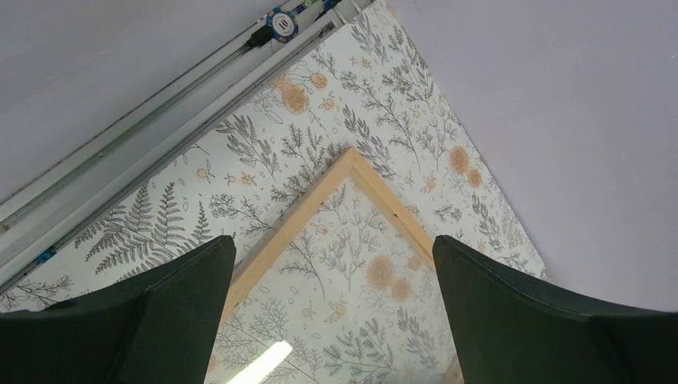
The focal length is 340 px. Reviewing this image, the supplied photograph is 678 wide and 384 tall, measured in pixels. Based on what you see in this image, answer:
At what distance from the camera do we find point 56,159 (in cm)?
28.5

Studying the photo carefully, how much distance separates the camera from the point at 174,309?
94 mm

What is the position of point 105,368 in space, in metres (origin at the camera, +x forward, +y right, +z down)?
(0.067, -0.046, 0.034)

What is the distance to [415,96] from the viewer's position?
451mm

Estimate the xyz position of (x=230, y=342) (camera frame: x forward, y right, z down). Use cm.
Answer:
(32.3, -10.4, 13.8)

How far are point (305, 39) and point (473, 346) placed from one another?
1.205 ft

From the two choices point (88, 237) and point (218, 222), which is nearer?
point (88, 237)

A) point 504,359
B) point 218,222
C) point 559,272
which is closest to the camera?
point 504,359

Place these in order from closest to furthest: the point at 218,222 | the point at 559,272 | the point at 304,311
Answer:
1. the point at 218,222
2. the point at 304,311
3. the point at 559,272

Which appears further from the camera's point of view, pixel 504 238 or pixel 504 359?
pixel 504 238

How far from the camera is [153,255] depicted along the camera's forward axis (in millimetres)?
294

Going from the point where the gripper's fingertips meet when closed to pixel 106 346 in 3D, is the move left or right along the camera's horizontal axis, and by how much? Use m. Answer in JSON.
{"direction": "left", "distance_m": 0.044}

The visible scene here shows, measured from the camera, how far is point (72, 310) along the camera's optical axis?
0.067 meters

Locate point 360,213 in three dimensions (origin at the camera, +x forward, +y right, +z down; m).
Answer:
(0.402, 0.024, 0.020)

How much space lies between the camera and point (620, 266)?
1.613 feet

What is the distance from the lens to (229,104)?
339 millimetres

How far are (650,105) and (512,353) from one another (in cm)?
37.0

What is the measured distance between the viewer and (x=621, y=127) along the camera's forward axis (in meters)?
0.354

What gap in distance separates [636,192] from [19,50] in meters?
0.620

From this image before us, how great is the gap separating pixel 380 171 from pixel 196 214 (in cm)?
21.6

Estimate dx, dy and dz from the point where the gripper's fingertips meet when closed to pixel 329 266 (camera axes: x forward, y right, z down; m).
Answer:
(0.230, -0.011, 0.059)

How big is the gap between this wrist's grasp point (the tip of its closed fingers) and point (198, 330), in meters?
0.064

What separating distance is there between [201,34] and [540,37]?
344mm

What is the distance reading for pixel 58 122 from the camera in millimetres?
287

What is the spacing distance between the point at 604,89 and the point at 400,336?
350mm

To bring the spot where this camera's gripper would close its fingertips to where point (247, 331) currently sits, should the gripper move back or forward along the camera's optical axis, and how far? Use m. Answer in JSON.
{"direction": "forward", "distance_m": 0.182}

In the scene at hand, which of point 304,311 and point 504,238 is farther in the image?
point 504,238
